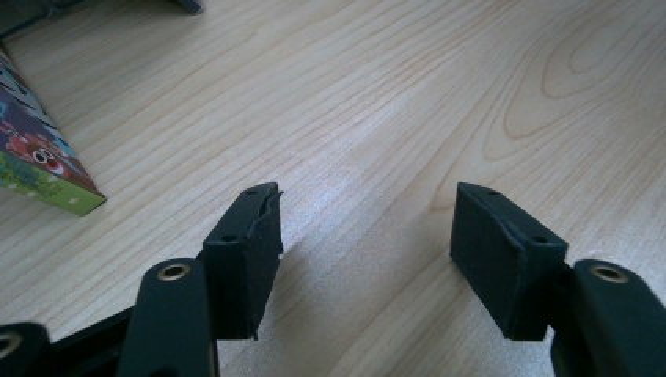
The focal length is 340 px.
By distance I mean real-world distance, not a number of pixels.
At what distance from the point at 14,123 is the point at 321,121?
0.11m

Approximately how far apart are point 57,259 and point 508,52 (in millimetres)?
200

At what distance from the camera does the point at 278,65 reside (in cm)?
16.1

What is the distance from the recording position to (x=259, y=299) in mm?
77

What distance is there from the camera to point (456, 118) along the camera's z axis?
138mm

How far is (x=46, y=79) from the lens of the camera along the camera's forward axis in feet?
0.54

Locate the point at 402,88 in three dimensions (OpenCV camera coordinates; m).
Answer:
(0.030, -0.044, 0.148)

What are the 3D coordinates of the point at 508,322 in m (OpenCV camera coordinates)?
(0.035, 0.027, 0.068)

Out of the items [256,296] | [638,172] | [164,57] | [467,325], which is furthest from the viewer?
[164,57]

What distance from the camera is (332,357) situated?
0.10m

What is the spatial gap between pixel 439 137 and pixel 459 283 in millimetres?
57

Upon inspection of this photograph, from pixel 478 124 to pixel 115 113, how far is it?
0.509 feet

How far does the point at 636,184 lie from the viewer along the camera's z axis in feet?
0.39

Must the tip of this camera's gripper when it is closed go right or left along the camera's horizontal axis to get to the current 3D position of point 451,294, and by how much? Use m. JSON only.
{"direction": "right", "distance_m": 0.026}

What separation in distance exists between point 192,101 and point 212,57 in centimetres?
3.0

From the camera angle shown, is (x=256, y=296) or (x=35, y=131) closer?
(x=256, y=296)

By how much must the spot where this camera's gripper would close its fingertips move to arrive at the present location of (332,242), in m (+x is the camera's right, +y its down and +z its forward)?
(-0.010, 0.010, -0.001)

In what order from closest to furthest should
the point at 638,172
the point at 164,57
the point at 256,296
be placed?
the point at 256,296
the point at 638,172
the point at 164,57

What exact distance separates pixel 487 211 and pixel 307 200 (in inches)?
2.51

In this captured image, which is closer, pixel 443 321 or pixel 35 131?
pixel 443 321

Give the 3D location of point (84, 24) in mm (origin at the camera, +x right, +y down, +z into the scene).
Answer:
(-139, -92, 188)

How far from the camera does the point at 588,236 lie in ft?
0.36

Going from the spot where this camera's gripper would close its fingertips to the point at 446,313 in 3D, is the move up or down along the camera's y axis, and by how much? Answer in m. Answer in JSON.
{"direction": "down", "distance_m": 0.029}

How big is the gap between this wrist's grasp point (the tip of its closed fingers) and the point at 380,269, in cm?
1.9

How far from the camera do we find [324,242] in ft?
0.37

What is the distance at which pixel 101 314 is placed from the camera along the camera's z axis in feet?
0.34

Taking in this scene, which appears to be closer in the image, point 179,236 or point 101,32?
point 179,236
